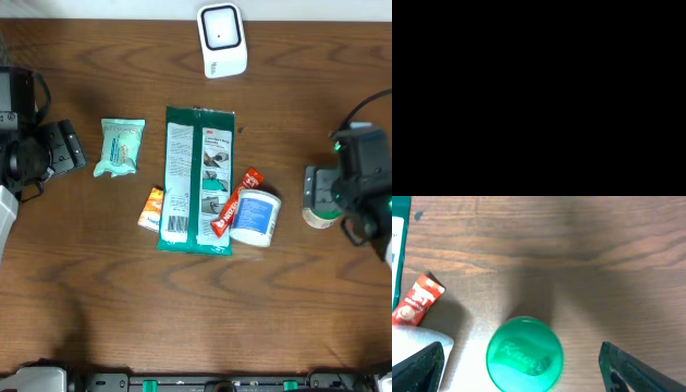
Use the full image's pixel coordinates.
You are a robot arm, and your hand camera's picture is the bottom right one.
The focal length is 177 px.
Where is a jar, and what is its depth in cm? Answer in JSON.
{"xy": [525, 354], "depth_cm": 14.2}
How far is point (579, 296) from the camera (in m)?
0.235
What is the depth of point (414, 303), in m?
0.221
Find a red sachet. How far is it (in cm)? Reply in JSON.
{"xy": [416, 299], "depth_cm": 22.1}
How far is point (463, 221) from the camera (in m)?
0.247
